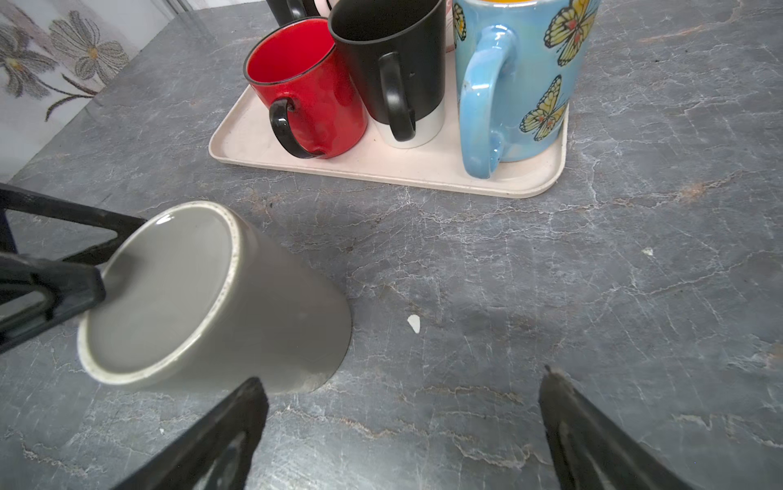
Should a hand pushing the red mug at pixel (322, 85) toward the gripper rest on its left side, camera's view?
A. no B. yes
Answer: B
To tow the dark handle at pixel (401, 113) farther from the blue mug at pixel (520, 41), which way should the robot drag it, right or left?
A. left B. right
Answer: A
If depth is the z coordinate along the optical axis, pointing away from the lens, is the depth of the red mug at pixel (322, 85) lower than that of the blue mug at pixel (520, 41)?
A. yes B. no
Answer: B
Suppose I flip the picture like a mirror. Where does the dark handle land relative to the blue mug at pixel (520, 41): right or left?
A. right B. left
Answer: A
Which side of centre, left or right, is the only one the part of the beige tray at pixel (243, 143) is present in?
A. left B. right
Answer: A
